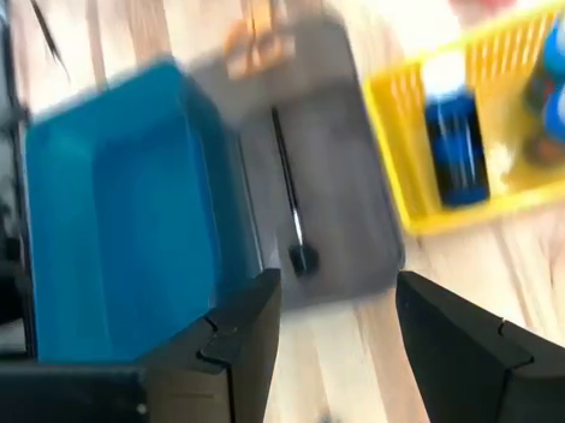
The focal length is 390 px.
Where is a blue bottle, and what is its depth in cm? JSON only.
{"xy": [451, 103], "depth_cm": 24.8}
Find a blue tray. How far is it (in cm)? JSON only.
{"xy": [141, 258], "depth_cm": 39.5}
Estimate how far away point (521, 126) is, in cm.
28.5
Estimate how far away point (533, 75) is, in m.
0.252
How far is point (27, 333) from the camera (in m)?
0.439
